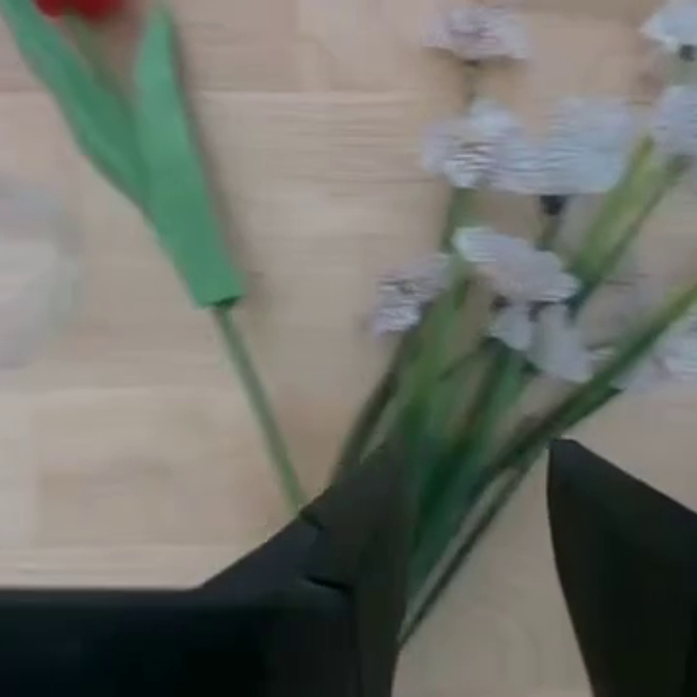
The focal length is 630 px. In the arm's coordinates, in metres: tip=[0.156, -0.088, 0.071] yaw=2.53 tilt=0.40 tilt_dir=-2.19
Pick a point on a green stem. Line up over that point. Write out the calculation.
Green stem: at (273, 438)
Spot straight below the gripper: (458, 427)
Gap right in the picture ≈ -0.055 m
Gap up in the picture ≈ -0.005 m
Picture right, in the arm's axes = (cos(yaw), sin(yaw)) = (cos(2.53), sin(2.53)) = (-0.819, 0.574)
Picture up, in the arm's axes = (-sin(yaw), cos(yaw)) = (-0.574, -0.819)
Move = gap right × picture right + gap up × picture up = -0.055 × (-0.819, 0.574) + (-0.005) × (-0.574, -0.819) = (0.048, -0.027) m
Target = tip + move = (0.156, -0.088) + (0.048, -0.027) = (0.204, -0.115) m
Length of the move = √(0.048² + (-0.027)²) = 0.055 m
Already lined up (within 0.02 m)? 0.055 ≥ 0.02, so no
